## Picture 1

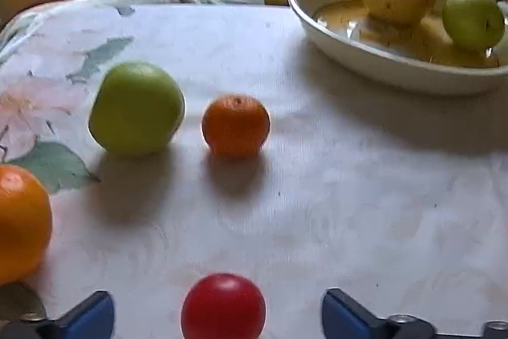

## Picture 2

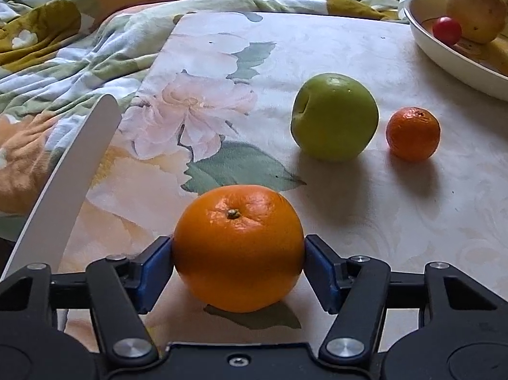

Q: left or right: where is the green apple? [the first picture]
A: left
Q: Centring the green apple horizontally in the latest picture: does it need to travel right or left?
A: left
